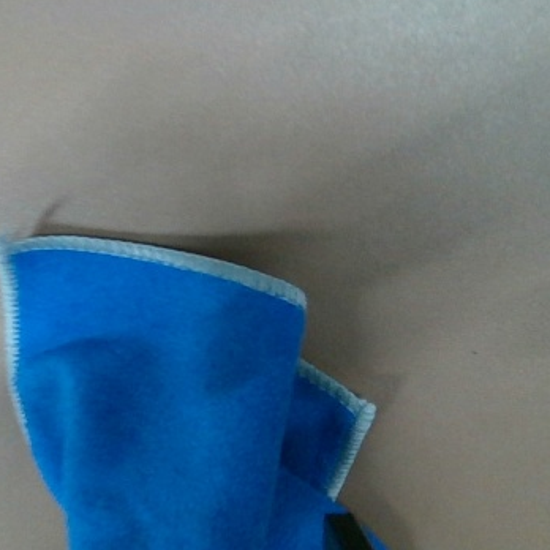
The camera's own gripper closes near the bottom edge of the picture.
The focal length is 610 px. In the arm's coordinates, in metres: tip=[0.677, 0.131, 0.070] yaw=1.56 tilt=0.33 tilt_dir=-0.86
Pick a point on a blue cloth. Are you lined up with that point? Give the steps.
Blue cloth: at (195, 449)
Where the gripper would land: (181, 448)
Error right in the image ≈ 0.005 m
Error up in the image ≈ 0.000 m
Image right, in the arm's axes = (cos(yaw), sin(yaw)) = (cos(1.56), sin(1.56)) = (0.011, 1.000)
Image up, in the arm's axes = (-sin(yaw), cos(yaw)) = (-1.000, 0.011)
Move = error right × image right + error up × image up = 0.005 × (0.011, 1.000) + 0.000 × (-1.000, 0.011) = (0.000, 0.005) m
Goal = tip + move = (0.677, 0.131) + (0.000, 0.005) = (0.677, 0.136) m
Length of the move = √(0.000² + 0.005²) = 0.005 m
Lined up (within 0.02 m)? 0.005 < 0.02, so yes
